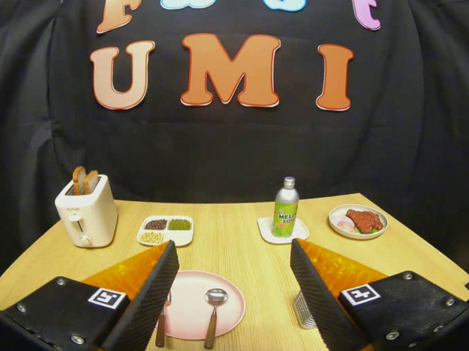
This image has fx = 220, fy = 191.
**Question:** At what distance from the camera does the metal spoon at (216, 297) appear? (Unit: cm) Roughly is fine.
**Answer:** 34 cm

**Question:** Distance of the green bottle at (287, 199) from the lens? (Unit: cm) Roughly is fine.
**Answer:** 52 cm

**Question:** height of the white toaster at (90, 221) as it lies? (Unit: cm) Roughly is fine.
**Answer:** 17 cm

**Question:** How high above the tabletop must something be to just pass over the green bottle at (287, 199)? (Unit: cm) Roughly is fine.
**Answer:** 18 cm

